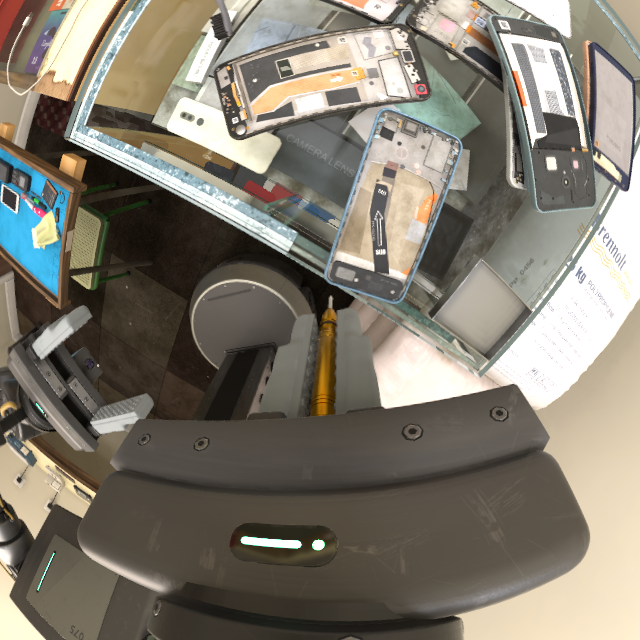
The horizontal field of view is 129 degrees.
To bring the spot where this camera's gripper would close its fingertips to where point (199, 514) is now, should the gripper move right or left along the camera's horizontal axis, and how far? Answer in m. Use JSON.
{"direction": "left", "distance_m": 0.029}

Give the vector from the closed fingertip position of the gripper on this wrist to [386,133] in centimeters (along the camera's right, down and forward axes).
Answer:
(4.5, -14.4, 2.4)

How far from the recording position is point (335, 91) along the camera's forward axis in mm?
164

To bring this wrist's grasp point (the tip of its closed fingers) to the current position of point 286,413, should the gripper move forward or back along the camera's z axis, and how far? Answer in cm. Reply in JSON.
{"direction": "back", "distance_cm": 6.7}

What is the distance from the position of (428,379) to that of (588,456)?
0.62m

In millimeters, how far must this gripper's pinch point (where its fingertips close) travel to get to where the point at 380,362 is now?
588

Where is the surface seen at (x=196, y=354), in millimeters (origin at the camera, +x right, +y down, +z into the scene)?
(-695, 194, 1486)

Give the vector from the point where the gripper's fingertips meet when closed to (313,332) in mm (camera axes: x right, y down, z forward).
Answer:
(-8, 2, -16)

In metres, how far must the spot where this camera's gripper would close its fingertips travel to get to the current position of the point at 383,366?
0.59

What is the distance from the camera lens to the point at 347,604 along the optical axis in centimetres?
2.5

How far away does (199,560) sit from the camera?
3.4 centimetres

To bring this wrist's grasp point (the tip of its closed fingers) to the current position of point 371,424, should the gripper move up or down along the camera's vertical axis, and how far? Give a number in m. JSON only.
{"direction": "down", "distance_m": 0.019}

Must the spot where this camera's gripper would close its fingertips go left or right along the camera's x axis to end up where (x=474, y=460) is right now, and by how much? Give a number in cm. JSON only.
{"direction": "right", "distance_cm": 2.5}

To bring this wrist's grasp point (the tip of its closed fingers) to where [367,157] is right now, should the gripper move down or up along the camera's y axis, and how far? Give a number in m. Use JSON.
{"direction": "up", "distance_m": 0.125}

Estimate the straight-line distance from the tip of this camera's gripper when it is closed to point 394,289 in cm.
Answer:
10.4

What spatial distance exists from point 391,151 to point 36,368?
0.33 m

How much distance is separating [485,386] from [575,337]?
33.6 cm

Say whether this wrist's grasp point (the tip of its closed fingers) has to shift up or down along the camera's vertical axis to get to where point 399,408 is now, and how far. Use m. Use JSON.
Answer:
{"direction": "down", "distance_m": 0.016}

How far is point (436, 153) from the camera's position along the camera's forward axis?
181 mm

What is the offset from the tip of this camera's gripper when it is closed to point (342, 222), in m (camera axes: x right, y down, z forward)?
(0.012, -0.079, 0.057)
